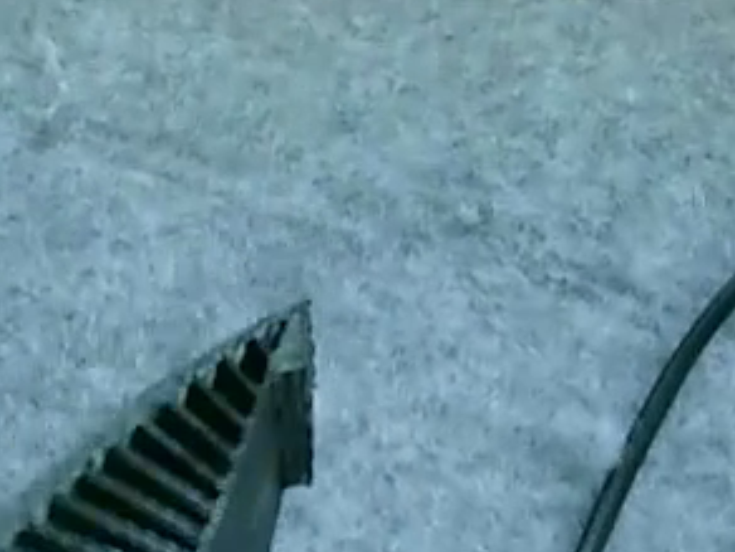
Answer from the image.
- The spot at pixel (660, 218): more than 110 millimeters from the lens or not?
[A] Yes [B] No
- [A] Yes
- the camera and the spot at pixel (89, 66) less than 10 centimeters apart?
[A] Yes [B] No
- [B] No
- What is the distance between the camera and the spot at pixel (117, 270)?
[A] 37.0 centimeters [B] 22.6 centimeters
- [B] 22.6 centimeters
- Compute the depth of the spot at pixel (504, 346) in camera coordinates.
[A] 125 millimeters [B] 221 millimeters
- [B] 221 millimeters
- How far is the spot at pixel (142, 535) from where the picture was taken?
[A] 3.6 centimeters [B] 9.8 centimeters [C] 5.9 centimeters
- [B] 9.8 centimeters
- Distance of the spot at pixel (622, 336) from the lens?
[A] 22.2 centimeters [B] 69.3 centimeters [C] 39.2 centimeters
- [A] 22.2 centimeters
